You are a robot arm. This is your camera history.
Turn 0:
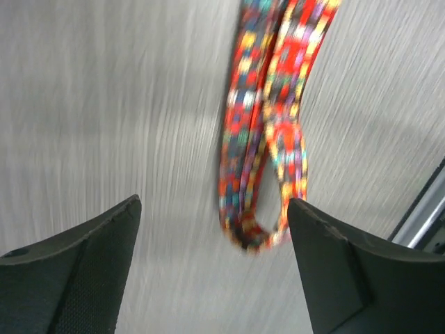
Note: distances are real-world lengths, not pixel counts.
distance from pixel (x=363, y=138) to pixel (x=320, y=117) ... 5 cm
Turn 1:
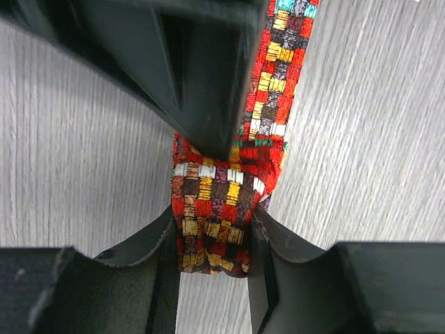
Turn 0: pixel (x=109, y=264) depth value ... 11 cm
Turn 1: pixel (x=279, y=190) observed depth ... 15 cm
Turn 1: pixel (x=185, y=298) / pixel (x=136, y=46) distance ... 15 cm
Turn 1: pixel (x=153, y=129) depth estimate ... 14 cm
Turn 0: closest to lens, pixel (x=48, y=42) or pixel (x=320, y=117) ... Pixel (x=48, y=42)
